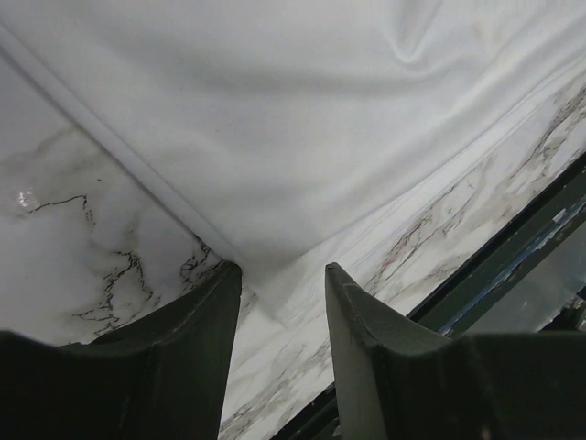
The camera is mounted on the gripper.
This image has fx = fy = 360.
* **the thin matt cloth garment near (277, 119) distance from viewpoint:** 11.7 cm.
